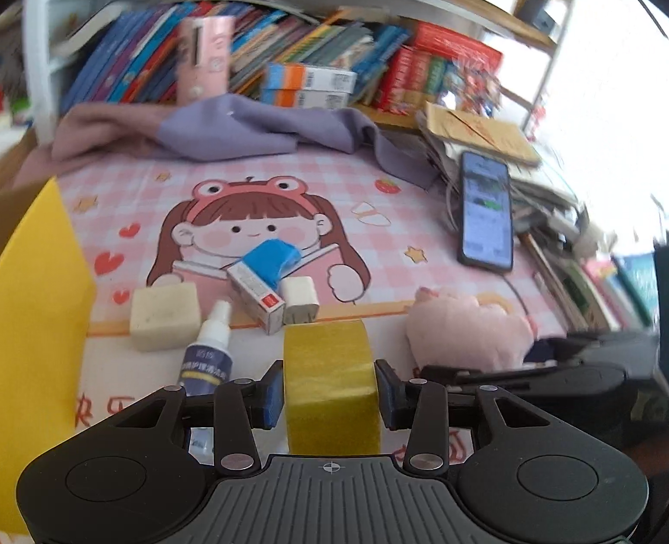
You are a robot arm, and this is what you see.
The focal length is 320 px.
Comparing the white charger plug seen at column 300, row 300 with the cream block seen at column 164, row 314, the object at greater depth is the white charger plug.
The camera's distance to the small spray bottle seen at column 211, row 350 comes out to 8 in.
Between the printed cartoon girl seen at column 246, row 225 and the red-and-white small box seen at column 256, row 296, the object deeper in the scene is the printed cartoon girl.
Between the cream block seen at column 164, row 314 and the white charger plug seen at column 300, row 300, the distance is 4 in.
Along the camera's viewing axis, the spot at pixel column 453, row 199 is 15 in out.
The printed cartoon girl seen at column 246, row 225 lies at a distance from the small spray bottle seen at column 211, row 350 of about 7 in.
The depth of the spot at pixel column 287, row 195 is 15 in.
